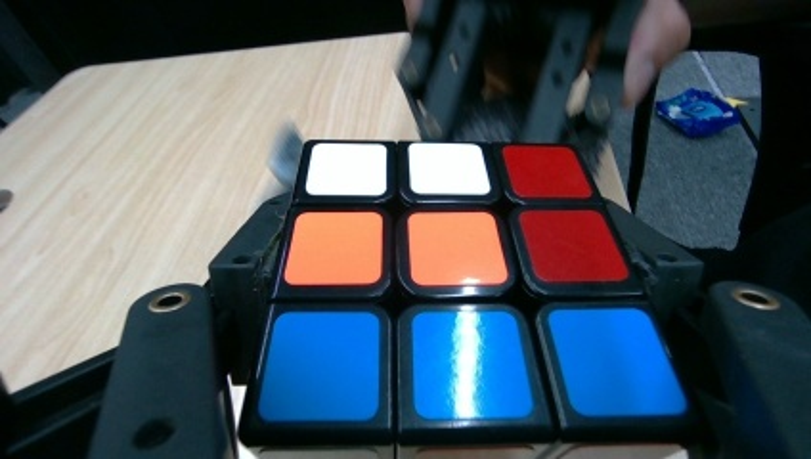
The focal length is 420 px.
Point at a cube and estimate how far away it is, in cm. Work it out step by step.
Position in the image: (458, 287)
Opposite edges: (400, 253), (504, 253)
Span in the image = 504 - 400 = 104 px
Physical span ≈ 1.9 cm
Depth = focal length * physical span / span in the image = 420 * 1.9 / 104 = 7.7 cm
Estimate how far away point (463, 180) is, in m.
0.089
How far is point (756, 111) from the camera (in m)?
1.204
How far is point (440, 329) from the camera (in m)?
0.067
